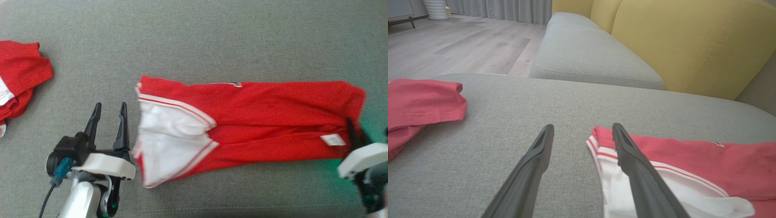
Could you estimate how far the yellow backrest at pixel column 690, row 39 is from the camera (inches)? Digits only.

22.3

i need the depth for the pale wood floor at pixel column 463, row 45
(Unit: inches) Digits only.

59.6

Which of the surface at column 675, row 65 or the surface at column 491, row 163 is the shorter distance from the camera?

surface at column 491, row 163

